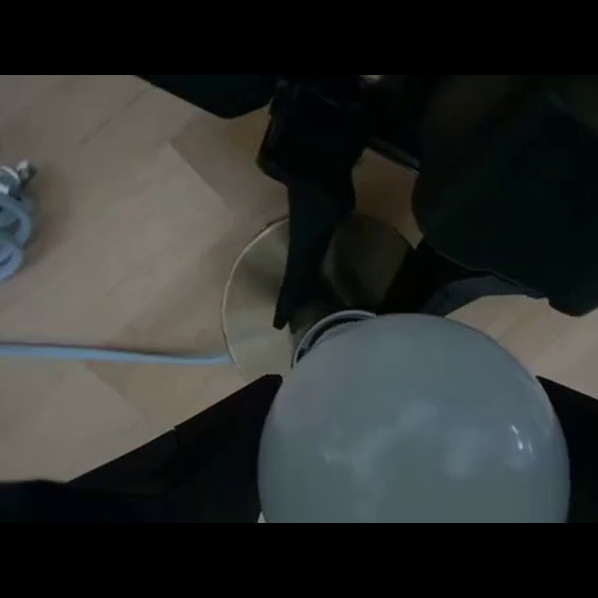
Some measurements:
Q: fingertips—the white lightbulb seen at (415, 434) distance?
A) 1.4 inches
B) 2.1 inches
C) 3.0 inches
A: A)
